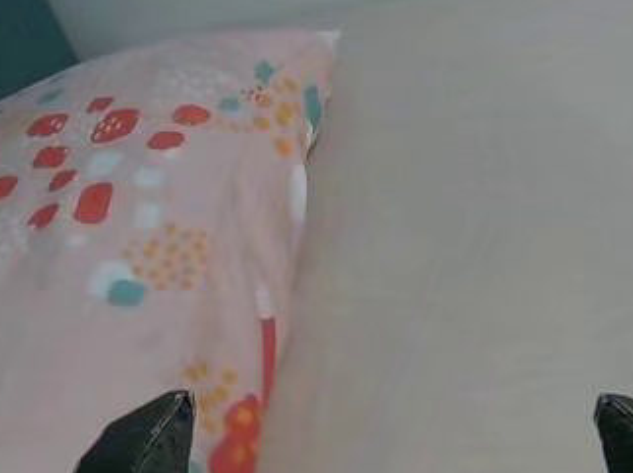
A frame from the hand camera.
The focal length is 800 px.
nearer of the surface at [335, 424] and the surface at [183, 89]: The surface at [335, 424].
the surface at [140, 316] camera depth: 43.8 centimetres.
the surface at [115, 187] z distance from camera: 52.5 centimetres.
